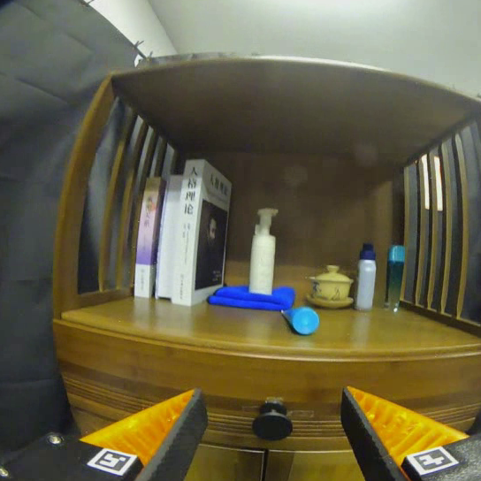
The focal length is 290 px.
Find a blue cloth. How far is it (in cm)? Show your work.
Pixel: (235, 297)
Edge pixels: (209, 297), (294, 299)
Span in pixels = sqrt((294 - 209)^2 + (299 - 297)^2) = 85 px
True span ≈ 14.1 cm
Distance from the camera = focal length * true span / span in pixels = 290 * 14.1 / 85 = 48.1 cm
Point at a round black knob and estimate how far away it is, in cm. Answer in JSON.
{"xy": [271, 423], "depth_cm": 21.2}
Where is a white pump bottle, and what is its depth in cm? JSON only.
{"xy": [263, 248], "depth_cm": 51.2}
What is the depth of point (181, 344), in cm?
26.7
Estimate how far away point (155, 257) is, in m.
0.465
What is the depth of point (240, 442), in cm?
25.4
